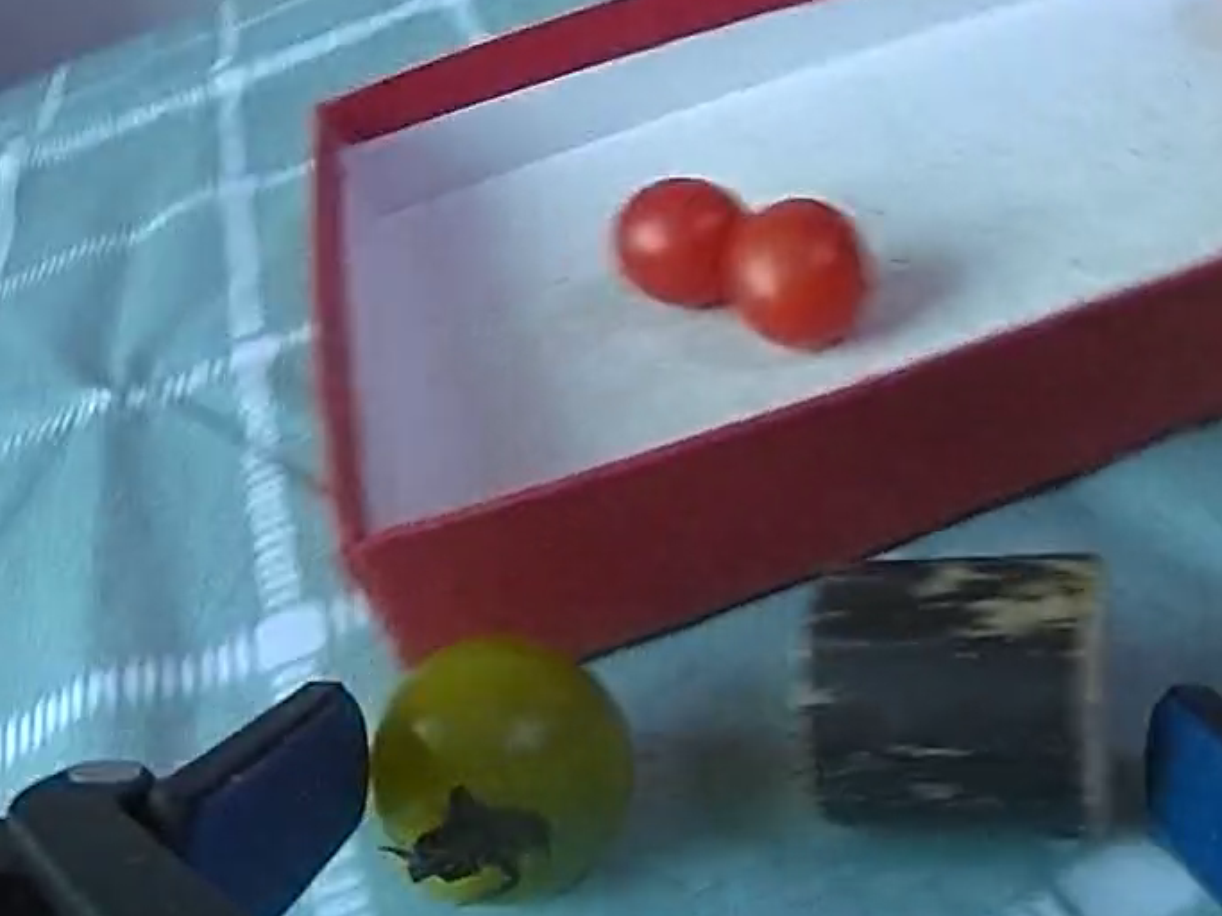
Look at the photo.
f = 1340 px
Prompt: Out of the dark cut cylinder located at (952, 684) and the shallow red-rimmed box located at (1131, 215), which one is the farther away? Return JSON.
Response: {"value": "shallow red-rimmed box"}

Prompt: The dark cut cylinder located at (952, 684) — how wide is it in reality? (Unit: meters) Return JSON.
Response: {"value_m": 0.034}

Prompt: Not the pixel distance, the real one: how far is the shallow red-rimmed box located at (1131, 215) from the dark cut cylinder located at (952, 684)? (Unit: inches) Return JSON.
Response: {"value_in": 5.8}

